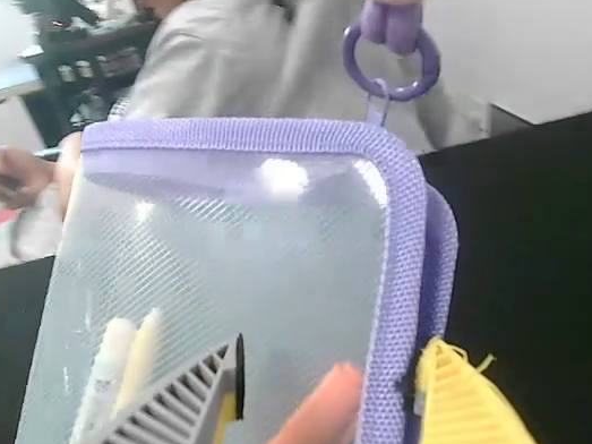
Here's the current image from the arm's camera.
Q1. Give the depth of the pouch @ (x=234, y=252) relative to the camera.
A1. ~15.7 cm

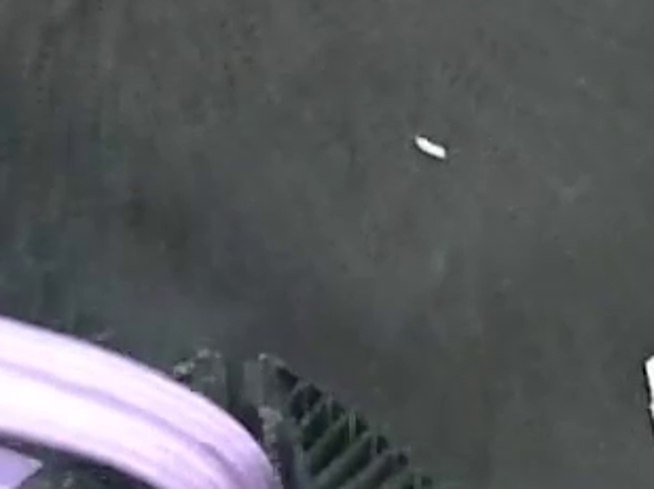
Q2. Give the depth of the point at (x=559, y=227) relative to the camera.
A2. ~13.3 cm

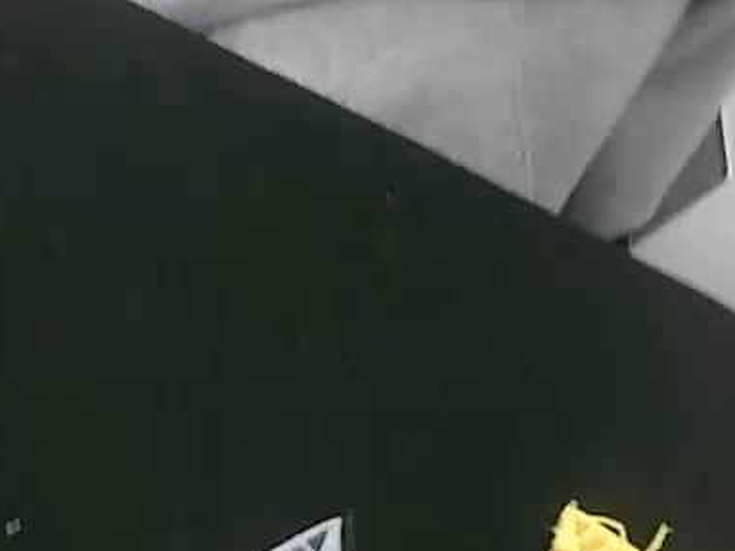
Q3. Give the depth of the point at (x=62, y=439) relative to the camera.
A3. ~26.0 cm

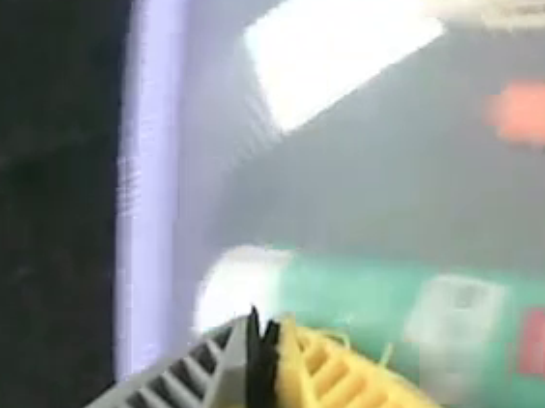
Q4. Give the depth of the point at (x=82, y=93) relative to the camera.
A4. ~18.5 cm

